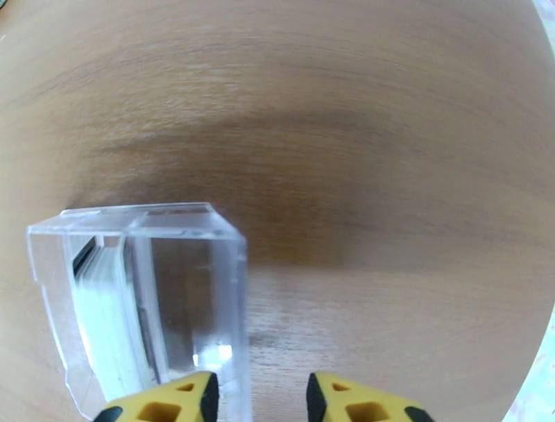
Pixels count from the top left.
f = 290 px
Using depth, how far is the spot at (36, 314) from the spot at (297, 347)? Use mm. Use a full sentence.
The estimated distance from the spot at (297, 347) to the spot at (36, 314) is 183 mm.

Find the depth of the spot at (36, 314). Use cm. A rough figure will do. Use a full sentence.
The z-distance from the camera to the spot at (36, 314) is 15 cm.

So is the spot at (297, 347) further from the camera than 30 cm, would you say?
No

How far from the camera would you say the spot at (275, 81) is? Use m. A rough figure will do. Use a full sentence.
From where the picture was taken, the spot at (275, 81) is about 0.12 m away.

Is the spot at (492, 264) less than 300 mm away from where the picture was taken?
Yes

